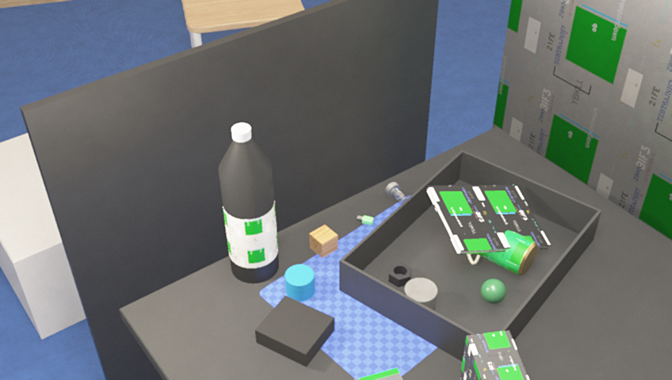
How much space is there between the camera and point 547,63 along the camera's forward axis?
159.0cm

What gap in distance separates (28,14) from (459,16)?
2125 mm

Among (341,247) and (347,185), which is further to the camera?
(347,185)

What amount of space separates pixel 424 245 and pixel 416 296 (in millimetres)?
176

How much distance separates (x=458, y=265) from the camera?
1453mm

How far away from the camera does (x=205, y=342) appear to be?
52.15 inches

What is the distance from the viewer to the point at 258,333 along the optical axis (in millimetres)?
1301

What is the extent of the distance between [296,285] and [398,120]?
28.26 inches

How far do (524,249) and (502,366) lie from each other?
345 millimetres

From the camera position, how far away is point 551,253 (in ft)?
4.841

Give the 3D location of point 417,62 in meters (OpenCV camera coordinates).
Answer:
(0.193, -0.303, 1.888)

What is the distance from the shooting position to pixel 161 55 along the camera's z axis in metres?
3.614

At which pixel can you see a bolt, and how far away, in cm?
(395, 191), 158.7 cm

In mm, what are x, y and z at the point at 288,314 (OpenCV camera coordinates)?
(-80, 209, 1326)

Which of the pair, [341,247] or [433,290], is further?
[341,247]

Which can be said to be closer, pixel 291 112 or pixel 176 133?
pixel 176 133

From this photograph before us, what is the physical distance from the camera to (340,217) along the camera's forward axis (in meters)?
1.561

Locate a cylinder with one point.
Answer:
(299, 283)

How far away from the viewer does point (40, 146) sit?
1398mm
